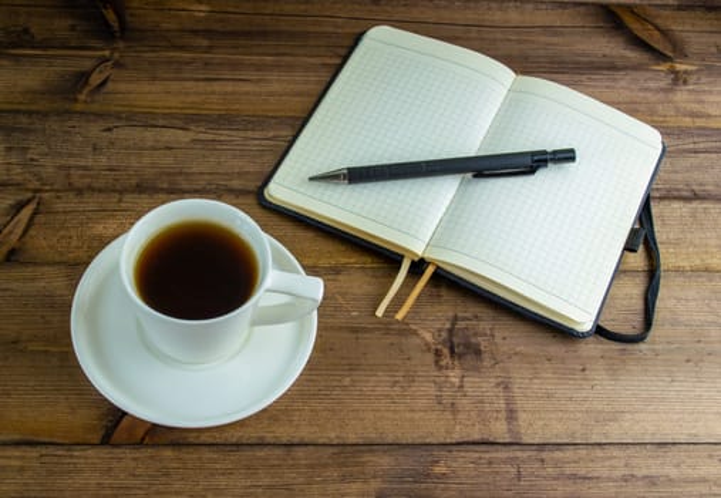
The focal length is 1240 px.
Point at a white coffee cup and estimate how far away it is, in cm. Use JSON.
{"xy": [225, 325], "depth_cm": 55.6}
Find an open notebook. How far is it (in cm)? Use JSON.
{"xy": [467, 212], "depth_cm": 65.7}
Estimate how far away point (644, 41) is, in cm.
75.7
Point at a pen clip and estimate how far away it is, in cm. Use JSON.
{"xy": [509, 171], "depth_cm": 66.9}
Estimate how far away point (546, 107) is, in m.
0.69
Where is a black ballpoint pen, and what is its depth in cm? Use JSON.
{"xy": [451, 168], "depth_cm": 66.1}
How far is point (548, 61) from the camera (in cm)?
74.1
